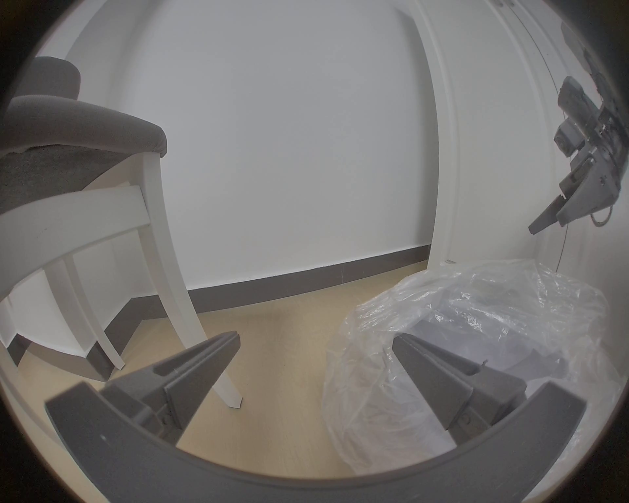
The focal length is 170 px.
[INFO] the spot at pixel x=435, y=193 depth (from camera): 29.1 in.
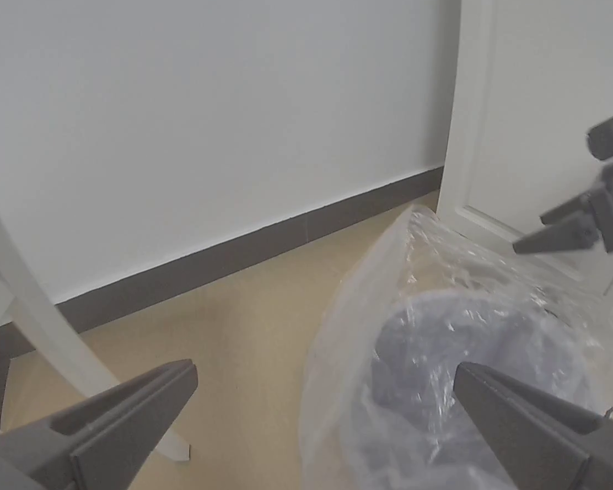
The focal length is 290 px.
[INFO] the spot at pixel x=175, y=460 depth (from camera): 13.2 in.
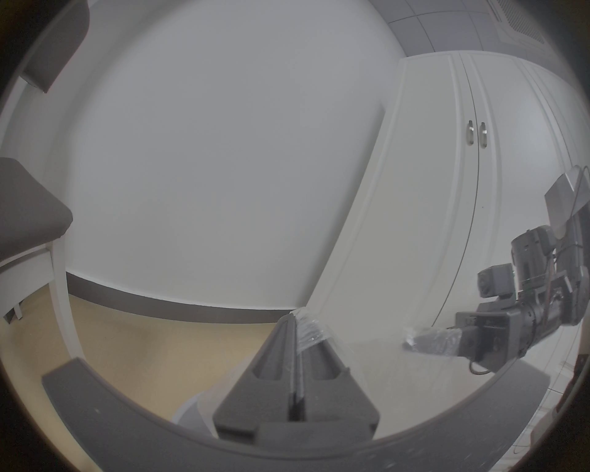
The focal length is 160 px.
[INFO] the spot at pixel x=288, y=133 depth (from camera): 22.1 in.
